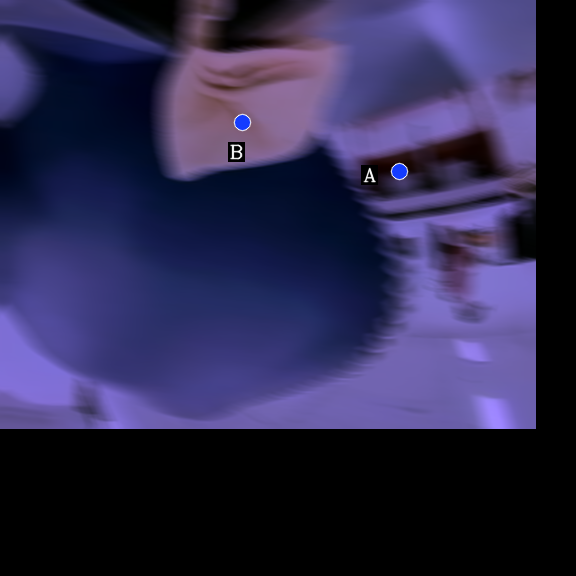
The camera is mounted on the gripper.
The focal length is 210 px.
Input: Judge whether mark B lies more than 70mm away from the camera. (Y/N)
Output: Y.
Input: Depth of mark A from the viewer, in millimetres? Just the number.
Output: 1134
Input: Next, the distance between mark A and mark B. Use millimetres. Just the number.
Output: 1278
